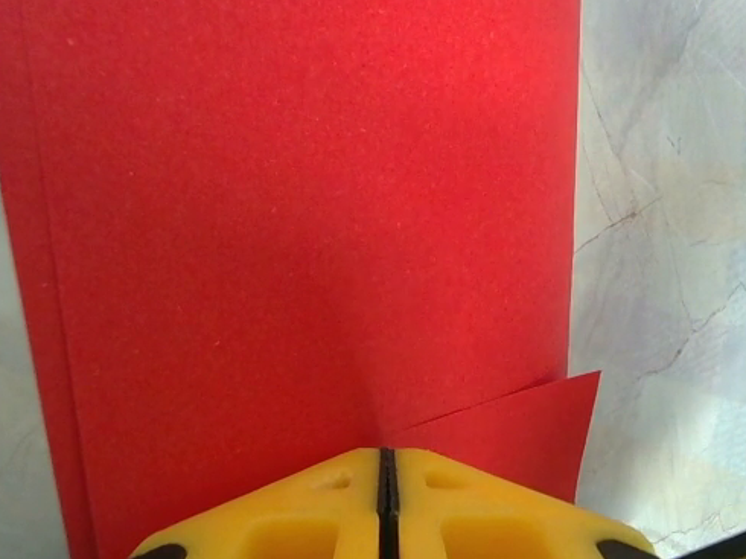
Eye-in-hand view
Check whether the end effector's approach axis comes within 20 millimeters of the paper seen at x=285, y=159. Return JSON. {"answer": false}
